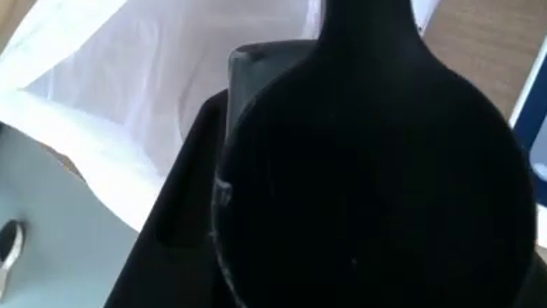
Please report the distance between the lens and the spot at pixel x=167, y=45. Use m. Leave out the unit.
0.39

Looking at this photo, what's the depth of the spot at pixel x=146, y=112? Use m. Leave out the unit.
0.38

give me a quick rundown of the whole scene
A big black object with a rounded body and a narrower neck fills much of the view, with other dark parts beside it. Behind it there's crumpled white translucent sheet or bag material, a grey surface with part of a spoon-like item at the left, and a brown surface at the upper right. Something blue and white is cut off at the right edge.

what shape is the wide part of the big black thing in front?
Roughly round

Tell me if the spot at pixel x=61, y=137 is farther away than the spot at pixel x=171, y=13. (Y/N)
N

I'd like to know the distance between the spot at pixel x=146, y=112 and the spot at pixel x=61, y=137. Use m. Leave out the unit.
0.09

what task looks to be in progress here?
Can't tell for sure from this frame, since the black object blocks most of the view.

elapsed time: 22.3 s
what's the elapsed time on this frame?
Elapsed time is 22.3 s.

